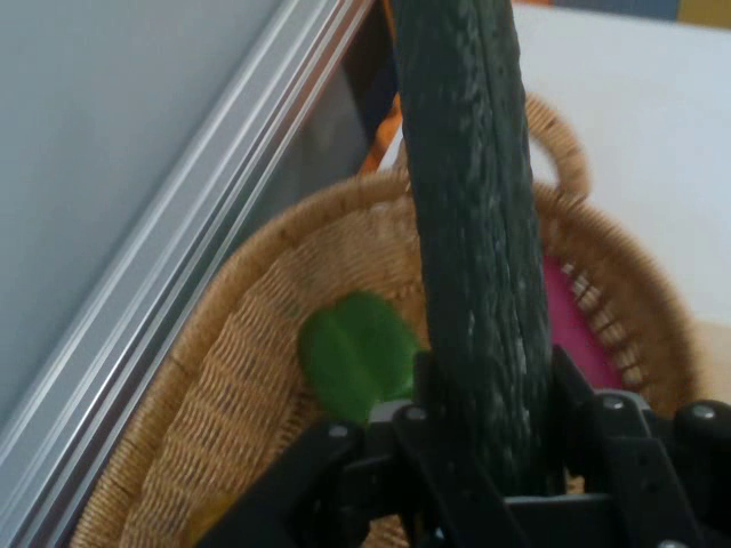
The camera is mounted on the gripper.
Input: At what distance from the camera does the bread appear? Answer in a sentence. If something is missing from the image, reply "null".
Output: null
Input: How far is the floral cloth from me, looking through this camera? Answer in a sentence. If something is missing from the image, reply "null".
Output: null
